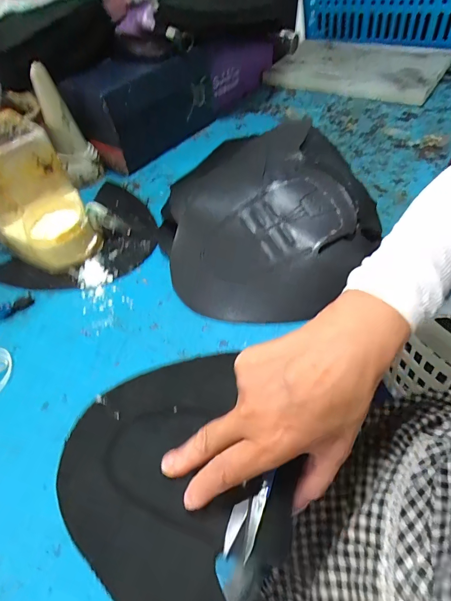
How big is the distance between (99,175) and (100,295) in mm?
242

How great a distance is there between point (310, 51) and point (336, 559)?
0.827 m

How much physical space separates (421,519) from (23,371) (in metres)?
0.349

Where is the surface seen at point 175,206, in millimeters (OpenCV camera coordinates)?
(-58, -108, 404)

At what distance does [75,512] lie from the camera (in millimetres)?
244

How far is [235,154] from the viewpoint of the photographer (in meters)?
0.419

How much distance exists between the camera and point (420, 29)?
2.282 feet

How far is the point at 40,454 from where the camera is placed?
10.92 inches

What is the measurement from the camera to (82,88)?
17.41 inches

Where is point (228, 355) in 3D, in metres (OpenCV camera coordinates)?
(0.002, 0.049, 0.315)

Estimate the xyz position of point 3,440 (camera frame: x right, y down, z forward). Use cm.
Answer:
(-18.2, 11.5, 28.9)

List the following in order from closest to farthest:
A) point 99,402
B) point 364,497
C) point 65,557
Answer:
1. point 65,557
2. point 99,402
3. point 364,497

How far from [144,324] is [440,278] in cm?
25.2

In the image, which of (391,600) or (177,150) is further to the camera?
(177,150)

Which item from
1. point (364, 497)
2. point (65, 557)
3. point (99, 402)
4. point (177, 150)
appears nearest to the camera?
point (65, 557)

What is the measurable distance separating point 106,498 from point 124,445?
3.7 centimetres

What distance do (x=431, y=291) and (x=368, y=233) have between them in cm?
14.8

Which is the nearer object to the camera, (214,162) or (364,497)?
(364,497)

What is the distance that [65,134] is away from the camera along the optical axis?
1.534ft

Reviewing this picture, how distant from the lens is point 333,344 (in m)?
0.216

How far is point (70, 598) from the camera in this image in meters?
0.218

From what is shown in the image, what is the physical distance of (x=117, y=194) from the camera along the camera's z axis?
0.490m

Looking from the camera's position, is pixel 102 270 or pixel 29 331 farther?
pixel 102 270
